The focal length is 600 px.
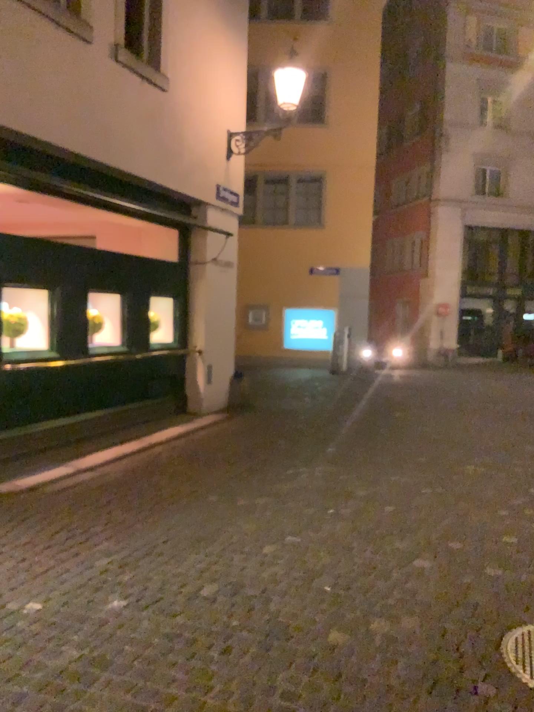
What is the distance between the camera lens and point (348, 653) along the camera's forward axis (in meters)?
2.69

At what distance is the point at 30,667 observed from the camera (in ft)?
8.51

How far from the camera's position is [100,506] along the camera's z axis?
185 inches

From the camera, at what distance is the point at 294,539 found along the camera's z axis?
402 centimetres

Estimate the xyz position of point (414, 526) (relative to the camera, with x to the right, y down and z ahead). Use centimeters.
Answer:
(106, 127, 428)

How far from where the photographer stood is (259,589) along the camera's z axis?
129 inches

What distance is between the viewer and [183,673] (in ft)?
8.29

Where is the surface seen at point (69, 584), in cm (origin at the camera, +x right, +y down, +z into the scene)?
(-110, 132, 337)

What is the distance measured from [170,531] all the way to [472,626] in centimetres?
209

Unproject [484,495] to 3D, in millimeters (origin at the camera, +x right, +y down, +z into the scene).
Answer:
(1789, 1205, 4926)

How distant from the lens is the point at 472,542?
13.1ft

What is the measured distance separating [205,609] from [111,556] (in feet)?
3.15

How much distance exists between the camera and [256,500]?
487 cm

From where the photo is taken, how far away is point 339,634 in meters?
2.84
